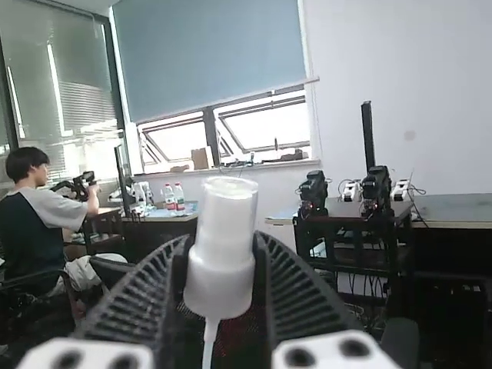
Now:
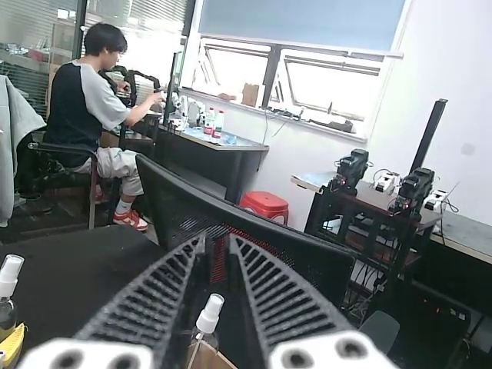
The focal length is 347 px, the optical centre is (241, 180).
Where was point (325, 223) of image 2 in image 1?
[311, 251]
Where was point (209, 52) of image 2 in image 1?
[149, 135]
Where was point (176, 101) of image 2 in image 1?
[130, 191]
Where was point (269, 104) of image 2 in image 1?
[221, 161]
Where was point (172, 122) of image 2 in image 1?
[134, 211]
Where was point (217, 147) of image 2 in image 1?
[185, 218]
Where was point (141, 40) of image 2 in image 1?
[81, 147]
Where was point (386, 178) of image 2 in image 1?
[350, 187]
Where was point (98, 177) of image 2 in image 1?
[75, 292]
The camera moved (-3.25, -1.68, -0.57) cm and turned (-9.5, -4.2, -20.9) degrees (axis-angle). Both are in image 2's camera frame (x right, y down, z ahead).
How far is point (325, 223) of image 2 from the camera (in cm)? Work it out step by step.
Match in image 1: (311, 251)
Lens distortion: small
Corrected for the turn = (311, 251) rotated by (9.5, 4.2, 20.9) degrees = (316, 219)
Parallax in x = 316 - 325 = -9 px, too small to triangulate
Depth by eye ≈ 122.5 cm
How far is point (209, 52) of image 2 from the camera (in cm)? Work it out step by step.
Match in image 1: (149, 135)
Lens distortion: small
Corrected for the turn = (149, 135) rotated by (9.5, 4.2, 20.9) degrees = (205, 50)
Parallax in x = 205 - 209 = -4 px, too small to triangulate
Depth by eye ≈ 272.1 cm
